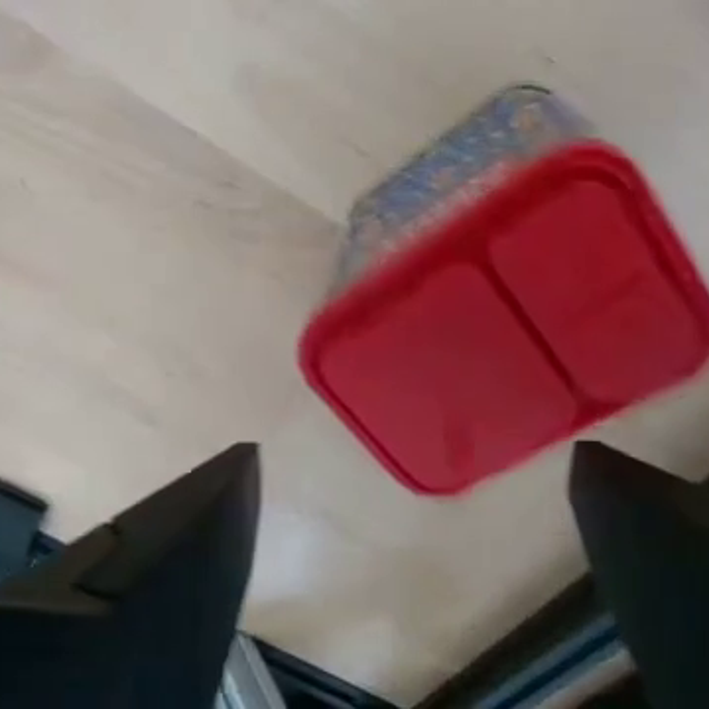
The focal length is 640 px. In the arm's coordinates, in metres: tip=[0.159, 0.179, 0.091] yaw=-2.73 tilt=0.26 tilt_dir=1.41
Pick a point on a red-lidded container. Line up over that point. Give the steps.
Red-lidded container: pixel (515, 314)
Going straight down, the gripper lands at: (434, 245)
Gap right in the picture ~ 0.015 m
Gap up in the picture ~ 0.023 m (measured parallel to the ground, though from here the point appears below the landing spot)
Picture right, in the arm's axes = (cos(yaw), sin(yaw)) = (cos(-2.73), sin(-2.73)) = (-0.916, -0.400)
Picture up, in the arm's axes = (-sin(yaw), cos(yaw)) = (0.400, -0.916)
Move = gap right * picture right + gap up * picture up = 0.015 * (-0.916, -0.400) + 0.023 * (0.400, -0.916) = (-0.005, -0.027) m
Target = tip + move = (0.159, 0.179) + (-0.005, -0.027) = (0.154, 0.152) m
Length of the move = sqrt((-0.005)**2 + (-0.027)**2) = 0.027 m
Already lined up (within 0.02 m)? 0.027 >= 0.02, so no
